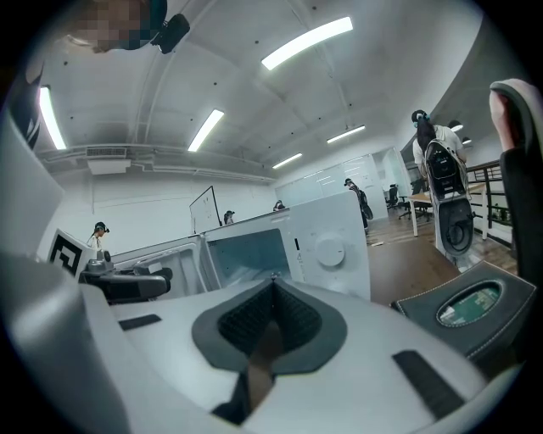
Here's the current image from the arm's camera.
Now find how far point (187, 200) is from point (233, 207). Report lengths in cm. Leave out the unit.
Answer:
161.8
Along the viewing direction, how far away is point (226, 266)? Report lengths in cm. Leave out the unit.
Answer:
44.3
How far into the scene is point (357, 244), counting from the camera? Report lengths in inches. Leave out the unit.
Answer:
5.8
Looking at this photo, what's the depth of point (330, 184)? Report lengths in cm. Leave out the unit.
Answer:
464.9
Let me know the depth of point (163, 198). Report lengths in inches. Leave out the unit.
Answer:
112.6
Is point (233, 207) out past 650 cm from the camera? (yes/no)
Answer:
no
